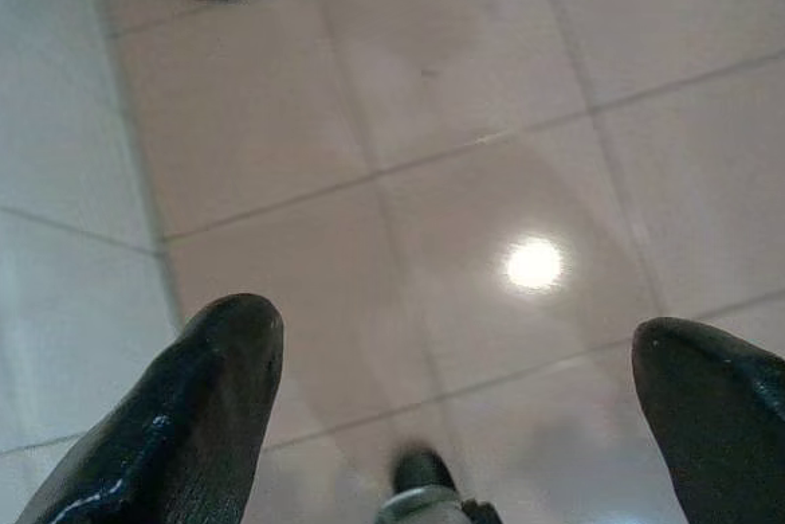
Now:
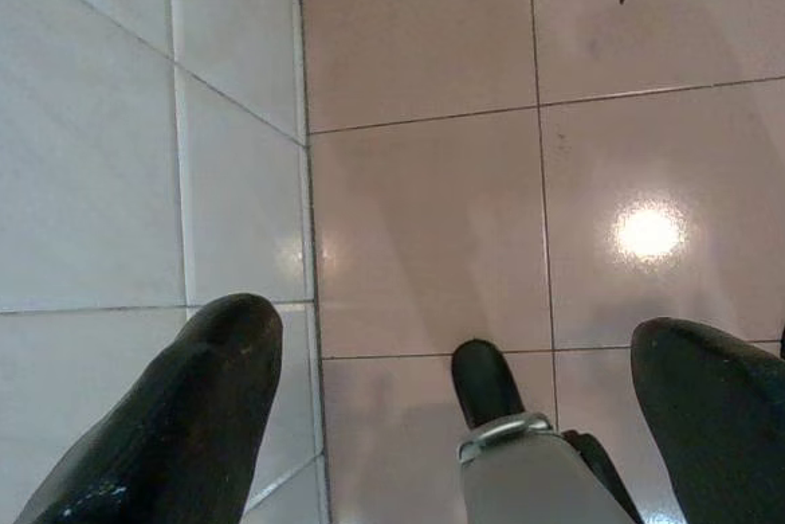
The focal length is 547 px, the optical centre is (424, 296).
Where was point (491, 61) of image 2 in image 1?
[323, 142]
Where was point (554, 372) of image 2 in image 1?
[448, 417]
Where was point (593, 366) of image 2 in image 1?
[481, 402]
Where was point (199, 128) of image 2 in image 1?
[22, 261]
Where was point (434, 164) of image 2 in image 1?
[290, 246]
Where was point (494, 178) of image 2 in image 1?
[349, 247]
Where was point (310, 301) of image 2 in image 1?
hidden
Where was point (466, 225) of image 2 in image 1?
[332, 296]
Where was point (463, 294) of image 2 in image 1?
[345, 363]
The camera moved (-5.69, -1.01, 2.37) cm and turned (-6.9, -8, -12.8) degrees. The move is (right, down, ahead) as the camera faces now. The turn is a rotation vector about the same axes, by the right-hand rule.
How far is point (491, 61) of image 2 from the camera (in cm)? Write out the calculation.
Same point in image 1: (323, 142)
Lens distortion: small
Without the rotation = (323, 142) rotated by (6.9, 8, 12.8) degrees = (442, 60)
Disparity in x = 442 − 491 = -49 px
Pixels from centre = 442 − 424 = 18 px
Depth = (focal length × move right − pixels from centre × move ahead) ÷ disparity = (547 × (-5.69) − 18 × 2.37) ÷ (-49) = (-3112.43 − 42.66) ÷ (-49) = -3155.09 ÷ (-49) = 64.4 cm
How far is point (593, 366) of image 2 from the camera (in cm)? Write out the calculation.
Same point in image 1: (481, 402)
Lens distortion: small
Without the rotation = (481, 402) rotated by (6.9, 8, 12.8) degrees = (540, 355)
Disparity in x = 540 − 593 = -53 px
Pixels from centre = 540 − 424 = 116 px
Depth = (focal length × move right − pixels from centre × move ahead) ÷ disparity = (547 × (-5.69) − 116 × 2.37) ÷ (-53) = (-3112.43 − 274.92) ÷ (-53) = -3387.35 ÷ (-53) = 63.9 cm
